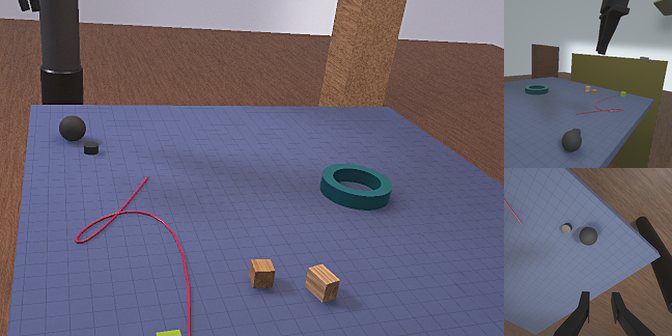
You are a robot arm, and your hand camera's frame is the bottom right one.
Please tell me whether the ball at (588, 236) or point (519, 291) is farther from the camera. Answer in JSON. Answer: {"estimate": "point (519, 291)"}
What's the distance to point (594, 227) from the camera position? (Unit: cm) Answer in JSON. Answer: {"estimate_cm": 30.1}
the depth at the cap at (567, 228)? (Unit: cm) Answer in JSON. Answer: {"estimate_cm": 30.0}
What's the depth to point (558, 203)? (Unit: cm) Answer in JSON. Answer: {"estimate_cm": 28.5}
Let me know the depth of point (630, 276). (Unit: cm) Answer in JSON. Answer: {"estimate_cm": 129.2}
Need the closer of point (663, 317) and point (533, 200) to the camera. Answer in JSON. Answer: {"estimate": "point (533, 200)"}
